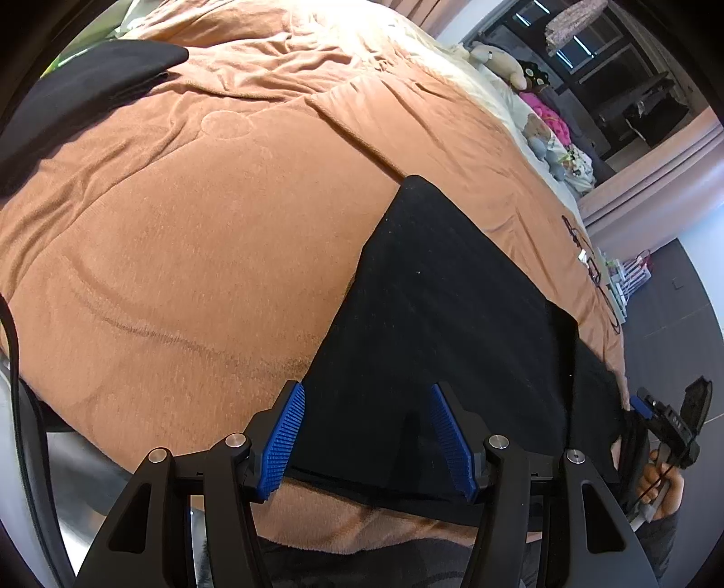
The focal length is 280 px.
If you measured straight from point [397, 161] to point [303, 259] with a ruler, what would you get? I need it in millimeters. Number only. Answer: 197
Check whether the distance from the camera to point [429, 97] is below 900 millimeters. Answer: yes
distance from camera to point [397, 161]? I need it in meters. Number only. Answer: 0.295
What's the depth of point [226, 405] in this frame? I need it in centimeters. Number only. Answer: 12.8
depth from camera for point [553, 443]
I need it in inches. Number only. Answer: 8.4
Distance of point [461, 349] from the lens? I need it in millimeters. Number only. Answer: 197
